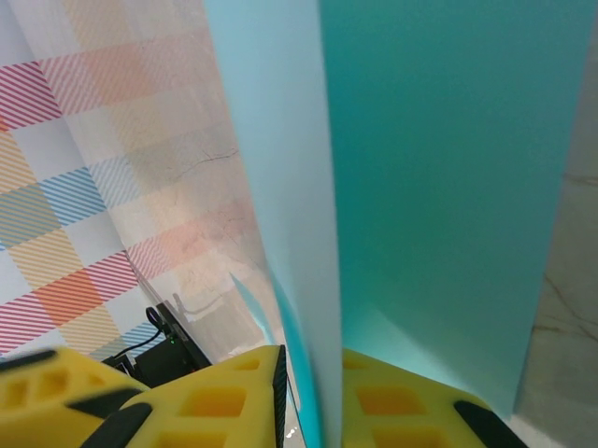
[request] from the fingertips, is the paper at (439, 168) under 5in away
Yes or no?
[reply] yes
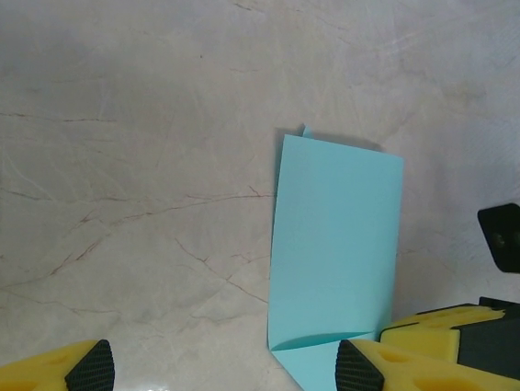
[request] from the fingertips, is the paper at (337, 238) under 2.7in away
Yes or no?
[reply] no
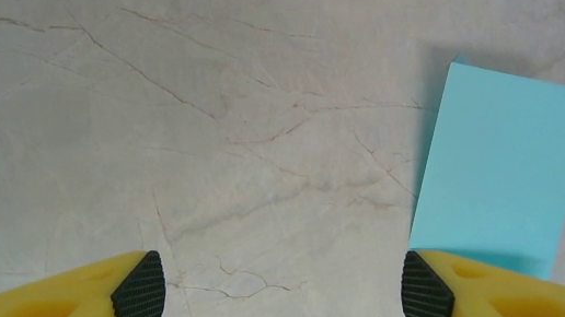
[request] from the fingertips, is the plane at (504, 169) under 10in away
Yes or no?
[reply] yes
